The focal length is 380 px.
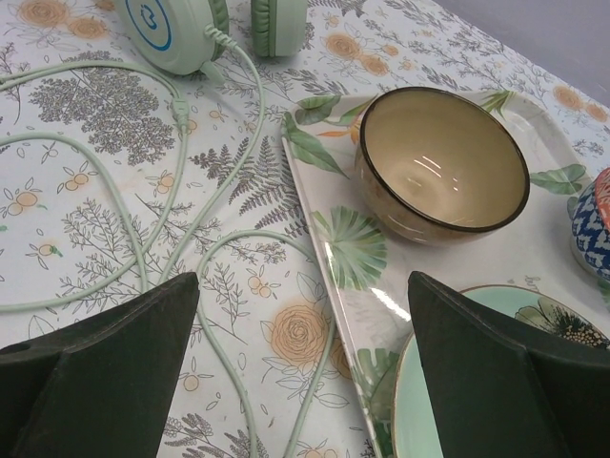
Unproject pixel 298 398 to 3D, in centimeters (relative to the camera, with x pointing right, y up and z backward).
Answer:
(-0.4, -10.7, -24.2)

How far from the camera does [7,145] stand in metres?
0.28

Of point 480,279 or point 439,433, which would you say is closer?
point 439,433

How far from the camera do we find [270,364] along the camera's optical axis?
0.25 meters

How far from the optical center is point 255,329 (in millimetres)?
256

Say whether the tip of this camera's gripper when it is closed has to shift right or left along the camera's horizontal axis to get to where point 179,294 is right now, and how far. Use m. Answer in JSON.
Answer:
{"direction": "left", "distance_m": 0.041}

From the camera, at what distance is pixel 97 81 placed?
1.042 feet

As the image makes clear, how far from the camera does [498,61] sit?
46.3 centimetres

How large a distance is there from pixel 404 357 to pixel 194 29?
0.28m

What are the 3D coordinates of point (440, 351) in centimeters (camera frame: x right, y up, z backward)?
(4.1, -3.6, -11.2)

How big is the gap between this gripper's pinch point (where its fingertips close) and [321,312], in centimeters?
12.9

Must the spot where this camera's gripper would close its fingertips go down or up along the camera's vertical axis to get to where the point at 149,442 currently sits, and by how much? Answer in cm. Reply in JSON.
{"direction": "down", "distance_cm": 3.9}

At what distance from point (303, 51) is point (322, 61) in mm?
23

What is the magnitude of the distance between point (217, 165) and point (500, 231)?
253 mm

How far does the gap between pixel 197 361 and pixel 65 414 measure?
0.18 meters

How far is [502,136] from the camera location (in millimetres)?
291

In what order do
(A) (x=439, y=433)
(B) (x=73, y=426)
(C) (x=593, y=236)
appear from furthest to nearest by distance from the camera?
(C) (x=593, y=236)
(A) (x=439, y=433)
(B) (x=73, y=426)

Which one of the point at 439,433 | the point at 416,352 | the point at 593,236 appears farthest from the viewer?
the point at 593,236

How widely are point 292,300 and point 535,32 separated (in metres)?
0.48

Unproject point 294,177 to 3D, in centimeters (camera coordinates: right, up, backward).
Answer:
(-0.9, 4.3, -29.5)

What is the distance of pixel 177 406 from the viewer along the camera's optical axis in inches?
8.88

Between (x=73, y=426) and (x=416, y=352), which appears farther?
(x=416, y=352)

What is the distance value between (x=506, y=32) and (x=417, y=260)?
1.261 feet

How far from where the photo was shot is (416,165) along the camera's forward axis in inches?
12.75

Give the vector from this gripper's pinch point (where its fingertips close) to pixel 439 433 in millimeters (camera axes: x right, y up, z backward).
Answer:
(43, -42, 35)

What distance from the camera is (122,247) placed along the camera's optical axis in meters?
0.26

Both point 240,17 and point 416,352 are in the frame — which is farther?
point 240,17
